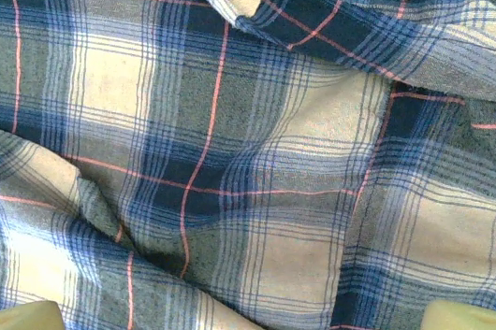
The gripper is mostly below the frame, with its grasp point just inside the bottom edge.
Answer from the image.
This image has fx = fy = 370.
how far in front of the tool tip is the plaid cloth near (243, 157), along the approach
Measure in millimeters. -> Approx. 129 millimetres
